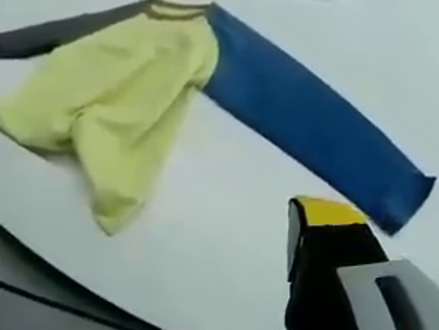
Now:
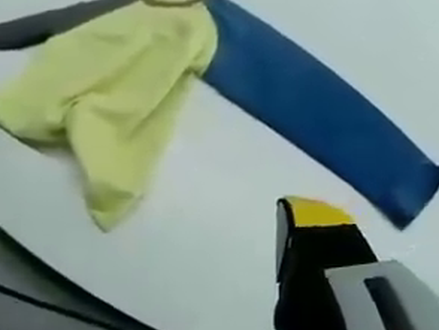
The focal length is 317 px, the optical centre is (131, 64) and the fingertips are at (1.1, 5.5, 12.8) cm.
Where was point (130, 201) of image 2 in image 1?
[133, 207]
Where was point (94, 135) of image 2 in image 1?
[99, 144]
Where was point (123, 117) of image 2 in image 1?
[127, 128]
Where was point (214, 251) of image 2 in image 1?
[215, 256]
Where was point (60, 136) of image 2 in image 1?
[66, 146]
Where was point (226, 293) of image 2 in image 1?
[227, 296]
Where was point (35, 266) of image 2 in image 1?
[36, 265]
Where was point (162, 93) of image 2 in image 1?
[164, 105]
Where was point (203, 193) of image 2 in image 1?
[204, 201]
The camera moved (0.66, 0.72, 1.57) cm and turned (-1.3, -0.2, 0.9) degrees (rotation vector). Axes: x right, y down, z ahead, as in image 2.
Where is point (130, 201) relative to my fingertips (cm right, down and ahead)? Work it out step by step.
Match in image 1: (133, 207)
Lens distortion: too large to triangulate
Depth by eye: about 28.4 cm
Right of the camera: about -0.1 cm
Down from the camera: about 13.2 cm
From the fingertips = (right, down, depth) - fingertips = (-0.1, 13.2, 28.4) - (1.1, 5.5, 12.8) = (-1.2, 7.7, 15.6) cm
Between the fingers? no
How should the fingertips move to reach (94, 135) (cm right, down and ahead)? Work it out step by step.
Match in image 1: (99, 144)
Lens distortion: small
Corrected for the turn = (99, 144) rotated by (1.3, 0.2, -0.9) degrees = (101, 137)
Parallax in x = 101 - 94 = 7 px, too small to triangulate
Depth by eye: about 33.1 cm
Right of the camera: about -4.0 cm
Down from the camera: about 7.5 cm
From the fingertips = (right, down, depth) - fingertips = (-4.0, 7.5, 33.1) - (1.1, 5.5, 12.8) = (-5.1, 2.0, 20.3) cm
Between the fingers? no
